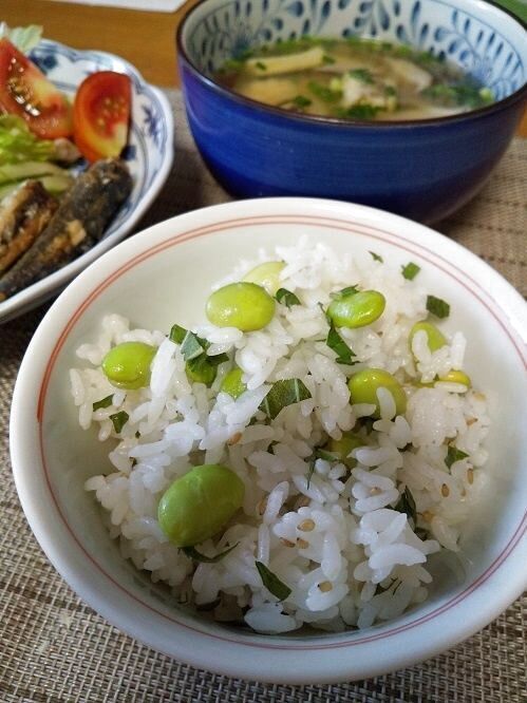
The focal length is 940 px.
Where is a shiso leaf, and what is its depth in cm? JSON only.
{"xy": [204, 556], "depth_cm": 20.1}
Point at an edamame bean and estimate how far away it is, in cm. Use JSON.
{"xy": [200, 504], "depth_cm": 19.4}
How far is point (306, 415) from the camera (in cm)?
21.4
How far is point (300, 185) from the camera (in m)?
0.272
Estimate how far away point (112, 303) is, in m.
0.236
